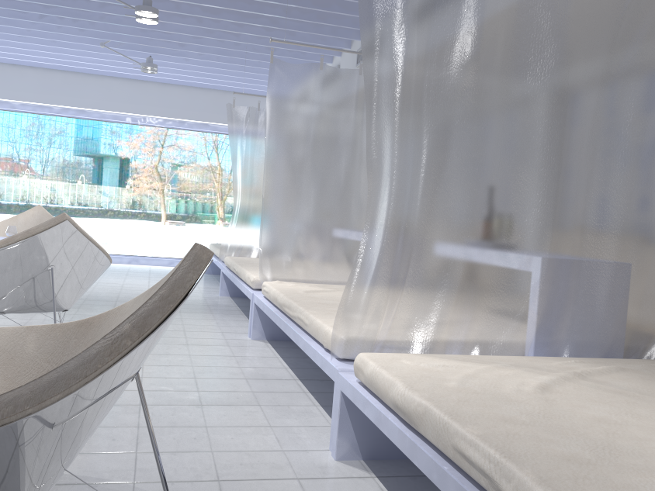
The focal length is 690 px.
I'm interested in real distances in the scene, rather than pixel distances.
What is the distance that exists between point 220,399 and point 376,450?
2.94 ft

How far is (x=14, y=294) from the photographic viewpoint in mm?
3557

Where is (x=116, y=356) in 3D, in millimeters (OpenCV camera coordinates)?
(-371, 196, 1224)

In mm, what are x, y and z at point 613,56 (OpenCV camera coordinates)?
(1123, -744, 2672)

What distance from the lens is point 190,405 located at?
2.93m

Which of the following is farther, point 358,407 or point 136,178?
point 136,178

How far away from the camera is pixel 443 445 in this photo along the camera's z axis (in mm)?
1571

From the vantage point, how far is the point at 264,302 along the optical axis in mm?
4133

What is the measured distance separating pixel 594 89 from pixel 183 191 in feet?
29.7

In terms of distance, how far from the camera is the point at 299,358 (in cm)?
404

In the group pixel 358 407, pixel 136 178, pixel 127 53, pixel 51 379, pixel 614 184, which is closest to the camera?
pixel 51 379

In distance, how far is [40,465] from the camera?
1232 millimetres

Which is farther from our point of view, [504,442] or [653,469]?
[504,442]

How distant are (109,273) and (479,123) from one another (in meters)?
6.34

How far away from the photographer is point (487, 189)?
8.30 ft

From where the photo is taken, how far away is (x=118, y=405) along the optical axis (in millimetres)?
2855

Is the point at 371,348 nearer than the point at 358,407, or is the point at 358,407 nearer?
the point at 358,407

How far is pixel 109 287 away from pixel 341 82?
3.36 meters

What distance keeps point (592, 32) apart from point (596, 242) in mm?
812

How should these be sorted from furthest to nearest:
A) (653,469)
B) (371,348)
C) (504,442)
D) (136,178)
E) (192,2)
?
(136,178) > (192,2) > (371,348) > (504,442) > (653,469)

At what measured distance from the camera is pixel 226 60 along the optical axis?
7.62 metres

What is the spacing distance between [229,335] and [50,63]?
230 inches

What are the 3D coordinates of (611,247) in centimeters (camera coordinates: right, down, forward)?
(112, 1, 269)
